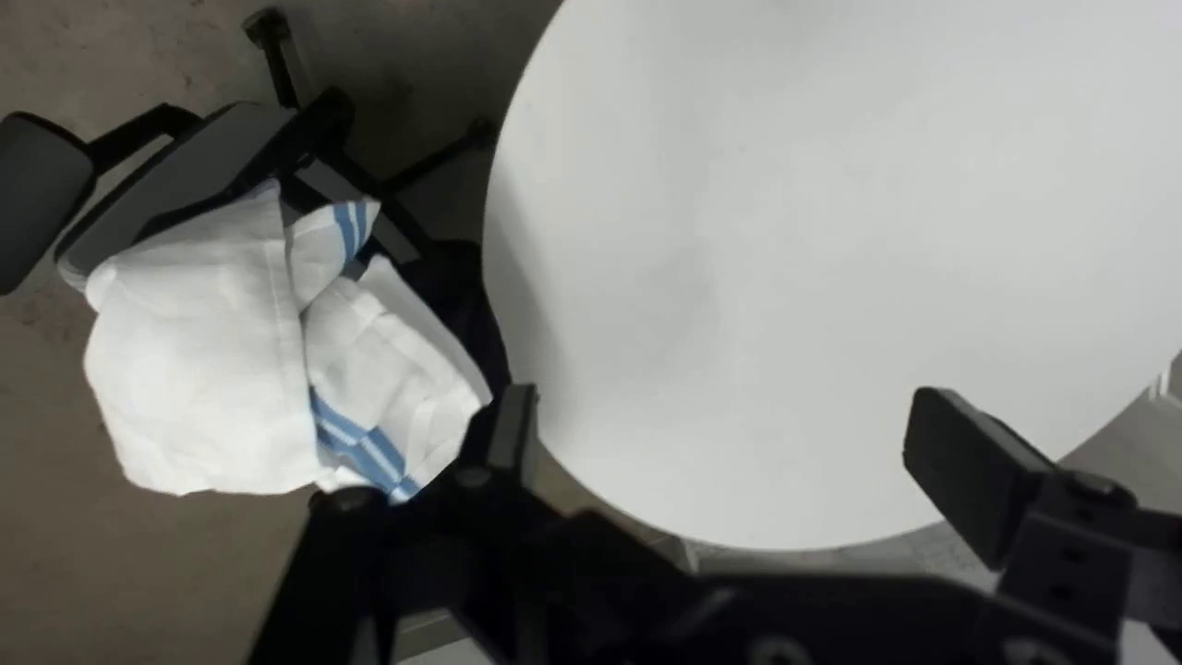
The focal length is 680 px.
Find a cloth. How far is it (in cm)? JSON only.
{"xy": [264, 398], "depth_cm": 39.2}
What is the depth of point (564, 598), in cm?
9.0
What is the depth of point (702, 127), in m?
0.659
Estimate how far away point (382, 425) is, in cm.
41.3
